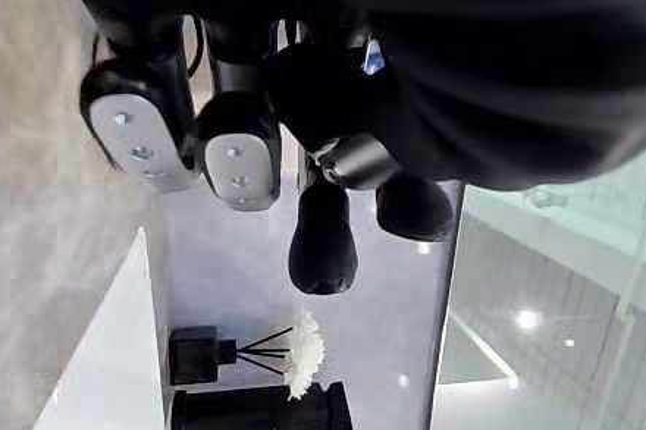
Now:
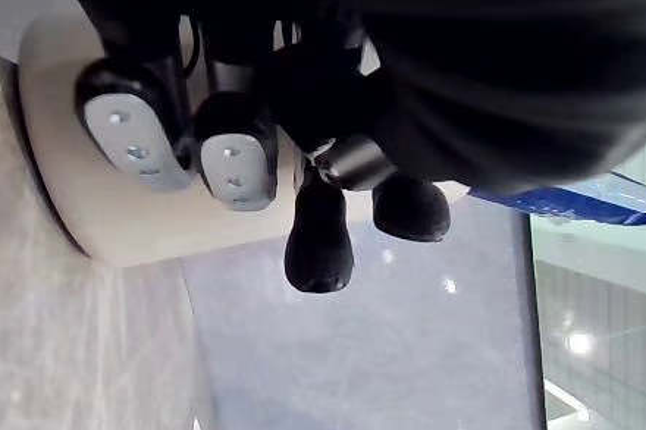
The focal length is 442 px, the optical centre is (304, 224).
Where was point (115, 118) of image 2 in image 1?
on the gripper
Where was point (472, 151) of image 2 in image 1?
on the gripper
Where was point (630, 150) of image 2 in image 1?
on the gripper
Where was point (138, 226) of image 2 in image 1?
out of view
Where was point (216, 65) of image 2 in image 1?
on the gripper
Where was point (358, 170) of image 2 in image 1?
on the gripper
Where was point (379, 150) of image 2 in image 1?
on the gripper
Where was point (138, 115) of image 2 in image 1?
on the gripper
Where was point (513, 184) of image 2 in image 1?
on the gripper
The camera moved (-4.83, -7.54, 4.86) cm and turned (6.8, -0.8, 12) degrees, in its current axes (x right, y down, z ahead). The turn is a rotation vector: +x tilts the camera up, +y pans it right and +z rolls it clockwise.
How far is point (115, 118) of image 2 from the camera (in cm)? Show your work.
In image 1: it moves with the camera, so can't triangulate
Depth by eye ≈ 9.2 cm
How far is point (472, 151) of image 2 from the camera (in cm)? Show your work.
In image 1: it moves with the camera, so can't triangulate
Depth by eye ≈ 7.1 cm
